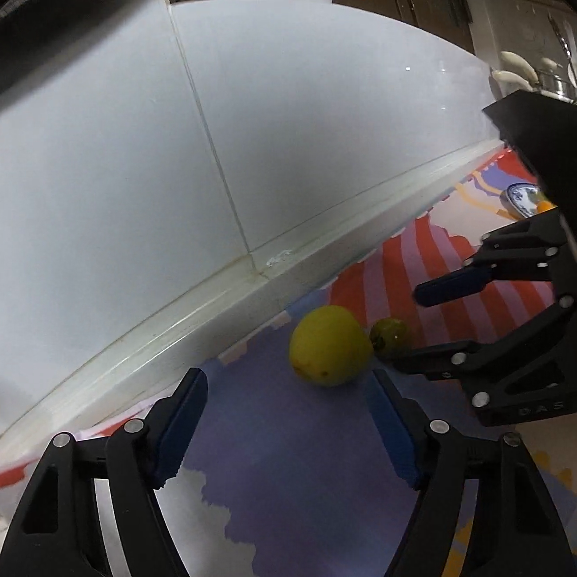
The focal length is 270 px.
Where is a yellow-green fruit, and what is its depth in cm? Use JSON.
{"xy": [329, 349], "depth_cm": 14.4}
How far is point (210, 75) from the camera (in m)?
0.112
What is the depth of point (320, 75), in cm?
14.8
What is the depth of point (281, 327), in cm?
20.4
